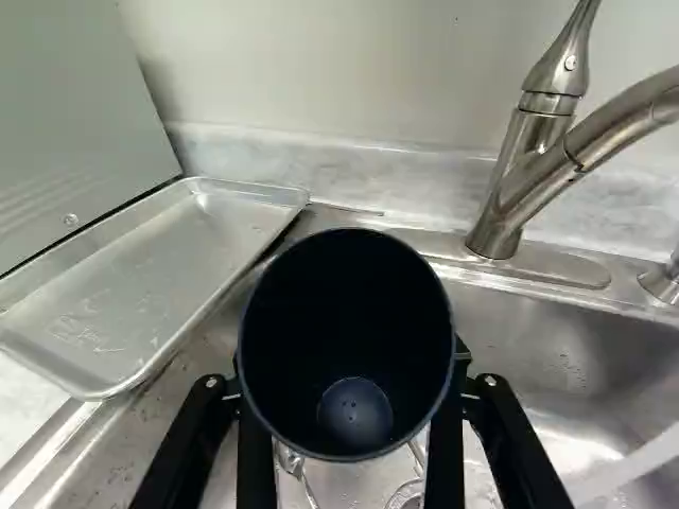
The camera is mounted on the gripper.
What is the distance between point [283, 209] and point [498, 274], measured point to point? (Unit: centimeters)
30 centimeters
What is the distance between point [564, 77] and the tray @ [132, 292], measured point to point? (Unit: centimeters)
44 centimeters
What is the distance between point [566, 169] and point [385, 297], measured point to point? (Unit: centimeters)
17 centimeters
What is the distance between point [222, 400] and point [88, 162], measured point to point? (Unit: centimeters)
37 centimeters
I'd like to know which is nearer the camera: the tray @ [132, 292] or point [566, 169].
point [566, 169]
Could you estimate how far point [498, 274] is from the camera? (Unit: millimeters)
284 millimeters
